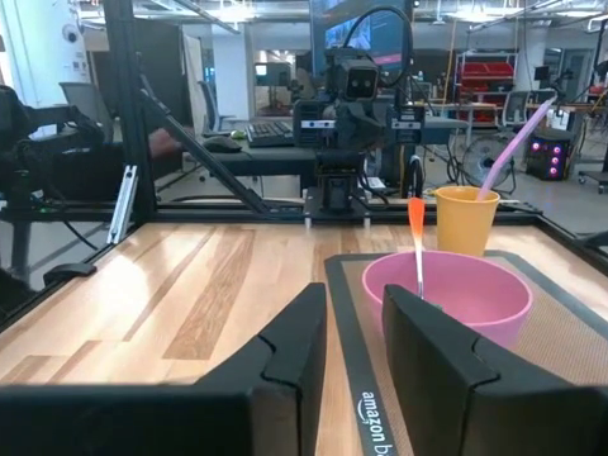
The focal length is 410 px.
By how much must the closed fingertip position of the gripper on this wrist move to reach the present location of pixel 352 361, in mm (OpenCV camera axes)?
(32, 106, 273)

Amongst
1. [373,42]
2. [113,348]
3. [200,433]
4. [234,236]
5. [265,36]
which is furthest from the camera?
[265,36]

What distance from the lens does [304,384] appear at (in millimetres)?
63

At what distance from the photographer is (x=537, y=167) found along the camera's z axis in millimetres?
4820

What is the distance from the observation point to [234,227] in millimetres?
751

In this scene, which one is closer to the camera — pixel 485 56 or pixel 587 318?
pixel 587 318

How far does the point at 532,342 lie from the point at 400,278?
14.5 cm

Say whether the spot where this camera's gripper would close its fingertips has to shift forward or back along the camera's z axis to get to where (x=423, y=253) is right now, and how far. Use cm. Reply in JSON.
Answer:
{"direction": "forward", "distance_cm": 33.1}

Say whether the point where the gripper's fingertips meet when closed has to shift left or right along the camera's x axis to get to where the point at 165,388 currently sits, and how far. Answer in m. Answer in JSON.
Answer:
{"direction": "left", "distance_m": 0.026}

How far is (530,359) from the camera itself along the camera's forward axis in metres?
0.377

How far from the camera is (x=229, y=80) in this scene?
4.797m

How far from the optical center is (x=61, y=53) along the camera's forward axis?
3.483 m

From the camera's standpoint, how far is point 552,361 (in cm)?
37.2

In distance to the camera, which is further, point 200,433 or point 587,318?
point 587,318

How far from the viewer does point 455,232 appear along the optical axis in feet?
1.756

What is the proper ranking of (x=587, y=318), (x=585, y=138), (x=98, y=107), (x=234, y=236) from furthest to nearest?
(x=585, y=138) > (x=98, y=107) > (x=234, y=236) > (x=587, y=318)

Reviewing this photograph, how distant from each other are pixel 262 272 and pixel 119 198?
13.02 inches

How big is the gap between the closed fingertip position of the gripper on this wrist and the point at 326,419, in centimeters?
24.3

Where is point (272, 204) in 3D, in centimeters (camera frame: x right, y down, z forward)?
(-6.0, -4.6, 81.4)

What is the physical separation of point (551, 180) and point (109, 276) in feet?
17.247

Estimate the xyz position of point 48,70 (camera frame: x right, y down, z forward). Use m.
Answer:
(-2.112, -1.306, 3.445)

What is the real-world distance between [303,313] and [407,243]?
60.5 centimetres

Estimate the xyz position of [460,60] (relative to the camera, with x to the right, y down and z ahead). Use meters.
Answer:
(1.891, -2.026, 4.885)

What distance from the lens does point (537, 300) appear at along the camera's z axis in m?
0.480

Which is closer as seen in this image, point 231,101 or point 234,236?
point 234,236

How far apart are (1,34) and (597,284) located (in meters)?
4.243

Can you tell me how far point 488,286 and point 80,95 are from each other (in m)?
3.854
